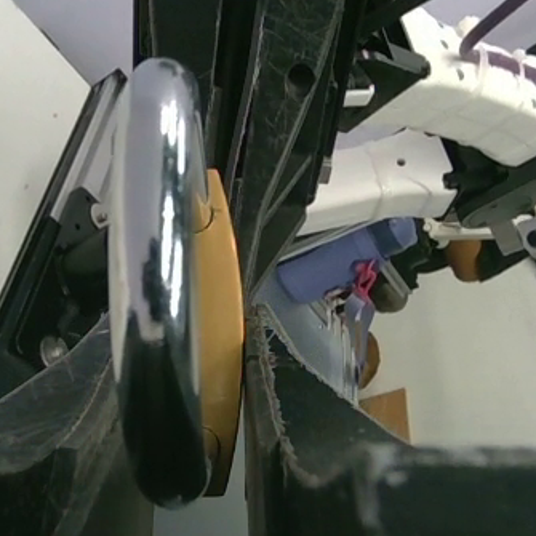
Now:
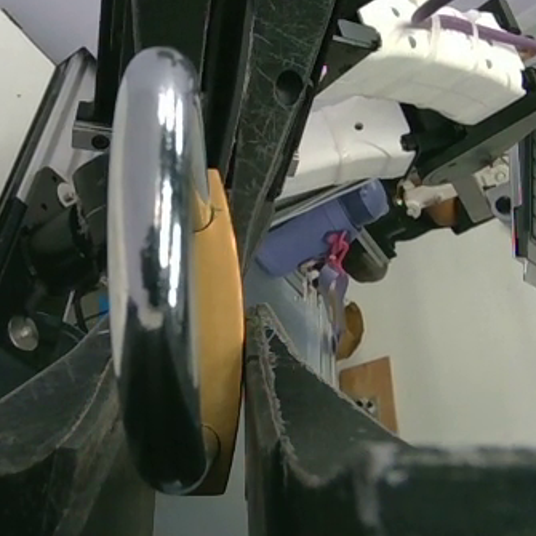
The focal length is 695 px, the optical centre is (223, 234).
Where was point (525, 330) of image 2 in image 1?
out of view
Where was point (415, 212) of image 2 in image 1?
[441, 241]
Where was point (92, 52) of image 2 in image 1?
[126, 72]
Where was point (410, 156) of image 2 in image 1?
[451, 194]
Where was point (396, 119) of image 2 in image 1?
[438, 156]
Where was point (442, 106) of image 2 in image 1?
[486, 145]
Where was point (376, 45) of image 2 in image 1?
[425, 73]
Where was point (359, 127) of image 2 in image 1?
[401, 162]
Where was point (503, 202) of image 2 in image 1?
[535, 236]
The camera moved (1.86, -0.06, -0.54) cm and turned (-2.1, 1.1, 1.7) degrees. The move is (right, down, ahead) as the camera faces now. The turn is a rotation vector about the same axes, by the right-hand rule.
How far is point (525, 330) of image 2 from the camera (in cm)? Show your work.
Match in image 1: out of view, so can't triangulate
Depth by eye ~ 261.4 cm
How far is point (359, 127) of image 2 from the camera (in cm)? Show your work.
Match in image 1: (401, 162)
Lens distortion: small
Corrected for the turn = (401, 162) rotated by (2.1, -1.1, -1.7) degrees = (385, 131)
Parallax in x = 385 - 359 = 26 px
Pixels from centre = 385 - 223 = 162 px
Depth = (focal length * move right - pixels from centre * move ahead) / parallax = (695 * 1.86 - 162 * (-0.54)) / 26 = (1292.7 - (-87.48)) / 26 = 1380.18 / 26 = 53.1 cm
